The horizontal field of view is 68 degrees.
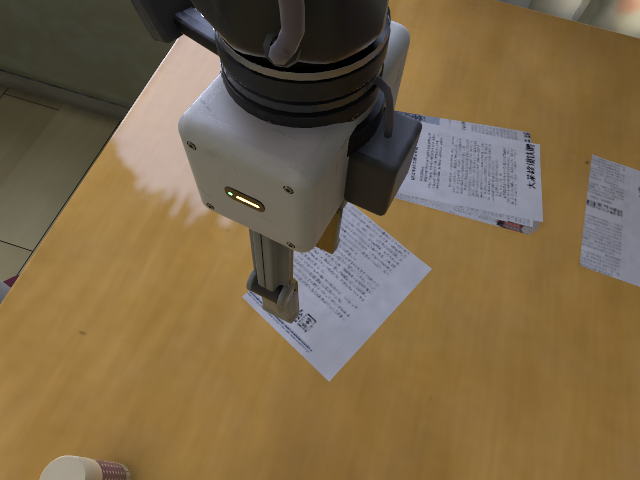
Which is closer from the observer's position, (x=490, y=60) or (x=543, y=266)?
(x=543, y=266)

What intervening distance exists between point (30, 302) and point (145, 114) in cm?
21.7

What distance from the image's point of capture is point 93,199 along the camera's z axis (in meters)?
0.446

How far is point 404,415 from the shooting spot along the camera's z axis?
1.242 ft

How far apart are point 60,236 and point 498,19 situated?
0.573m

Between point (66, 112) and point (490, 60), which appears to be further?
point (66, 112)

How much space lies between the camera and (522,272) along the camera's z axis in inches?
17.57

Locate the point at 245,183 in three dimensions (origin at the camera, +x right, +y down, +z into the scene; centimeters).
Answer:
(-2.9, -2.2, 18.3)

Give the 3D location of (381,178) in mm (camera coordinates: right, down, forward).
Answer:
(25, -25, 195)

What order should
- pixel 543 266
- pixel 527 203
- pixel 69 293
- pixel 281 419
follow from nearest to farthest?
pixel 281 419, pixel 69 293, pixel 543 266, pixel 527 203

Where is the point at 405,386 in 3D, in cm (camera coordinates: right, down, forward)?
(7.0, 12.0, 38.9)

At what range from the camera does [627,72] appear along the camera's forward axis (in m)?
0.586

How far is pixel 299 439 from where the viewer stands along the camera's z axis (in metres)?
0.364

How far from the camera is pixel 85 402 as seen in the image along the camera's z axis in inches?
14.35

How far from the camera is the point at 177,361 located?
1.260 feet

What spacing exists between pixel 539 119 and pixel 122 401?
0.508 meters

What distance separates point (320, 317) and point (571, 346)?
0.221 metres

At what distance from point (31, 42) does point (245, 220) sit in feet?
4.608

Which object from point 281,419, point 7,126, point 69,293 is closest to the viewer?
point 281,419

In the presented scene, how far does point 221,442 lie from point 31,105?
4.863 feet

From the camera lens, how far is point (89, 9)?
43.91 inches

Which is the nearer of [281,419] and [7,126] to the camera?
[281,419]

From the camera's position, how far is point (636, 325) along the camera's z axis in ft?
1.413
